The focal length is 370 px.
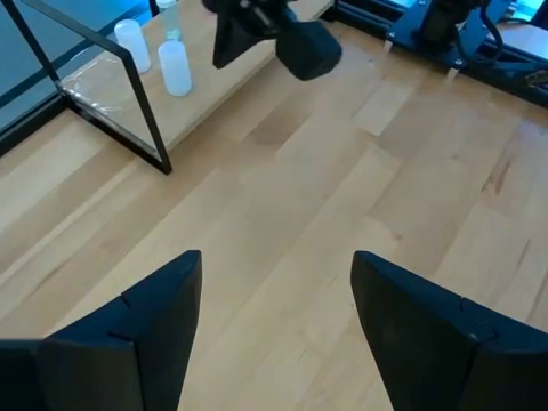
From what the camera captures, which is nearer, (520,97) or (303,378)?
(303,378)

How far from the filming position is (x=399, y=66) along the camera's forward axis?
0.585m

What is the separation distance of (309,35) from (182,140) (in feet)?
0.804

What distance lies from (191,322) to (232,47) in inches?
12.73

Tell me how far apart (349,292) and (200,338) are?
16.2 centimetres

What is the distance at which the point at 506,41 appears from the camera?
1.991 ft

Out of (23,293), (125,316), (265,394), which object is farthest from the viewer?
(23,293)

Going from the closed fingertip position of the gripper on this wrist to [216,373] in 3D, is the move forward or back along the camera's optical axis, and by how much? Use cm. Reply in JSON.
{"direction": "forward", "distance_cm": 23.7}

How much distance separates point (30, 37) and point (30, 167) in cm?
16.0

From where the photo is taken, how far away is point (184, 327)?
91mm

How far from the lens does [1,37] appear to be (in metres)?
1.897

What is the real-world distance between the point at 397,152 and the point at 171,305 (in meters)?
0.466

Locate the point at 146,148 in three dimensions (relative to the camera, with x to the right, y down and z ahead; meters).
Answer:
(-0.158, -0.070, 0.446)

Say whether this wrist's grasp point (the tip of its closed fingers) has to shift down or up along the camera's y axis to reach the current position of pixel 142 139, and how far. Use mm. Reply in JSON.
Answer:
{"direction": "up", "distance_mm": 99}

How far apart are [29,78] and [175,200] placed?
5.975ft

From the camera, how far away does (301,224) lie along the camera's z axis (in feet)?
1.430

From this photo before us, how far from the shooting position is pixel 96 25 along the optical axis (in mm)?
1968

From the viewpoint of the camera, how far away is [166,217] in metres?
0.431

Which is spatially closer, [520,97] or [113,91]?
[113,91]

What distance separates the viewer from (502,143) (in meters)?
0.514

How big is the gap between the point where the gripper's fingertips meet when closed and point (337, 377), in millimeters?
288

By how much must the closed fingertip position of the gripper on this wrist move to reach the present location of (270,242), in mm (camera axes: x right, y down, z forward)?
(-6, 22, 311)

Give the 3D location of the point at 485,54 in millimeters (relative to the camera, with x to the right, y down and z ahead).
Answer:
(316, -227, 581)

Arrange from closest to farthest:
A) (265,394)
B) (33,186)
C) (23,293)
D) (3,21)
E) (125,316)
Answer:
(125,316) → (265,394) → (23,293) → (33,186) → (3,21)

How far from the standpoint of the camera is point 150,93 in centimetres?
47.2

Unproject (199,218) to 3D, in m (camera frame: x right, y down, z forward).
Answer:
(-0.089, 0.016, 0.432)
